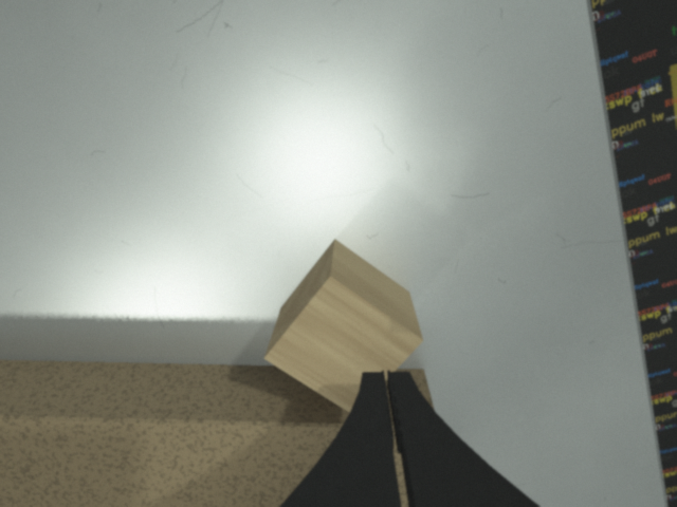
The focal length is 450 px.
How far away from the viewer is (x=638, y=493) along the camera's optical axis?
0.584ft

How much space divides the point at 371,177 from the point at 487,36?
0.050 meters

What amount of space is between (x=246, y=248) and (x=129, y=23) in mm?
72

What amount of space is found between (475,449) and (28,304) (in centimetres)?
17.2

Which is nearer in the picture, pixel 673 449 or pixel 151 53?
pixel 151 53

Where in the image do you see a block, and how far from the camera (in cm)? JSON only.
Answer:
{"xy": [343, 325], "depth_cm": 12.1}

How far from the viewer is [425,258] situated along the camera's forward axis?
147 millimetres

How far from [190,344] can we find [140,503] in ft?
0.171

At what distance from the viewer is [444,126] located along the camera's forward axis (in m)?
0.132

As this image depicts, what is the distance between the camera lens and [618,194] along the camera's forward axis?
0.455ft

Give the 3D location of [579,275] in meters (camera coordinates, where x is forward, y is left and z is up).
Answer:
(0.147, -0.079, -0.007)

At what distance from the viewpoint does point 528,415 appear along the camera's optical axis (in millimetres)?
167

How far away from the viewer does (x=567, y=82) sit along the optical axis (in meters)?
0.127

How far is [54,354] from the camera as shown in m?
0.163

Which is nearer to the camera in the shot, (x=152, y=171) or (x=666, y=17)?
(x=152, y=171)

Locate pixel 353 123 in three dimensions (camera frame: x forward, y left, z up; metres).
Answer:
(0.133, -0.005, 0.039)

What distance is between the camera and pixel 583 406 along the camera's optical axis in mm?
165

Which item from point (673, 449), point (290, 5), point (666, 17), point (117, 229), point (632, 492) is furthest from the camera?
point (673, 449)
